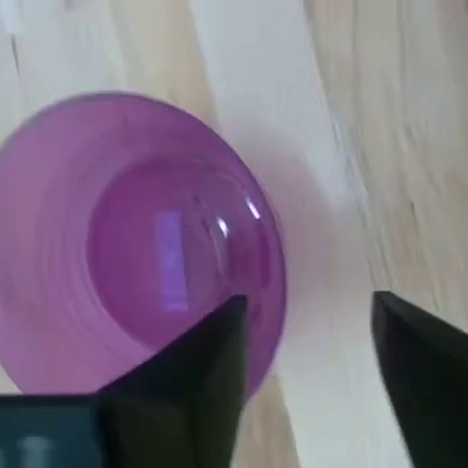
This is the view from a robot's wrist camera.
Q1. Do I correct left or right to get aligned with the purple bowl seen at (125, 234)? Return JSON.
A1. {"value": "left"}

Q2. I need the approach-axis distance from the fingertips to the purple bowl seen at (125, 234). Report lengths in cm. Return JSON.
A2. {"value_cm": 7.3}

